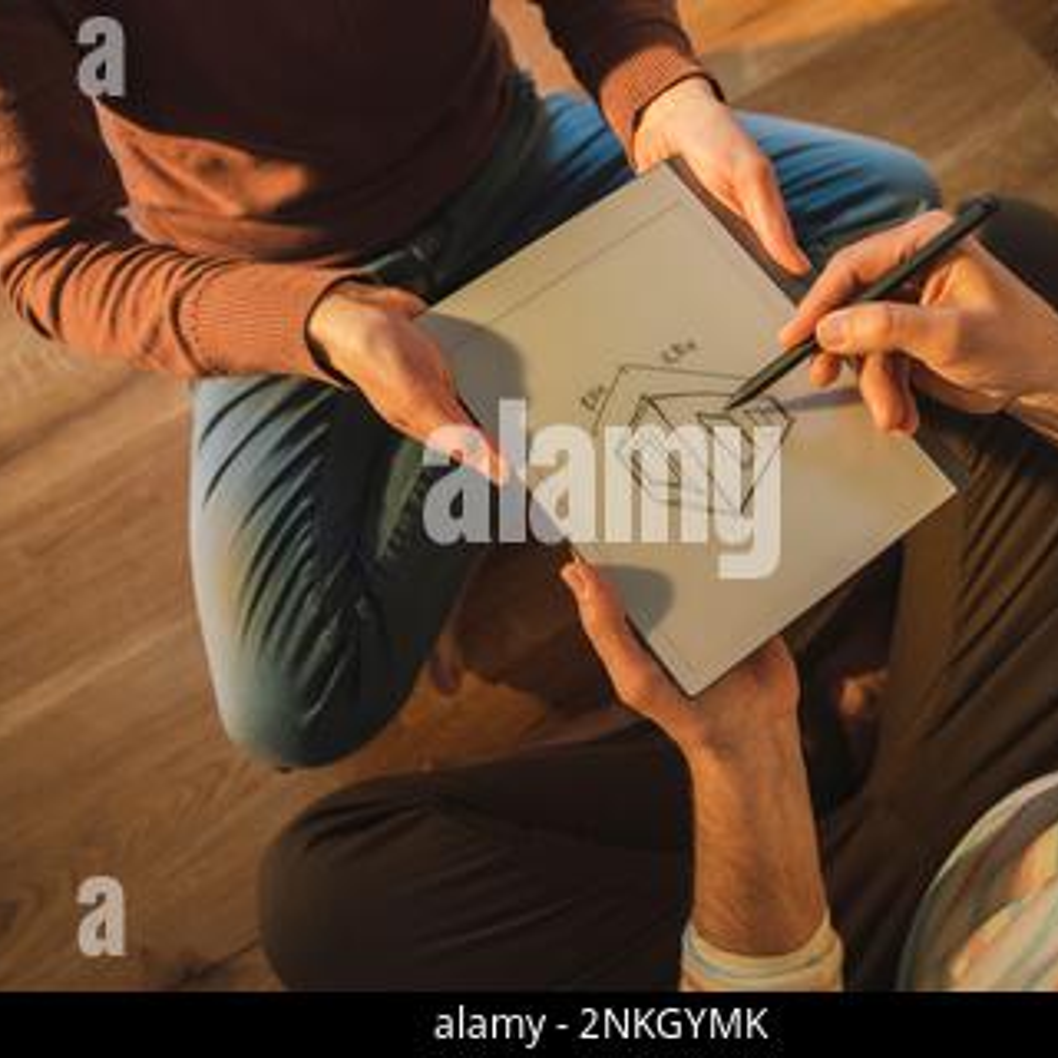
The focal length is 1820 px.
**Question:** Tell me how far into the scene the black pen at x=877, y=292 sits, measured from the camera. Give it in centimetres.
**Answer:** Looks like 81.7 centimetres.

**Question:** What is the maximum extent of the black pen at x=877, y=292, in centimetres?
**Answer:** Approximately 15.0 centimetres.

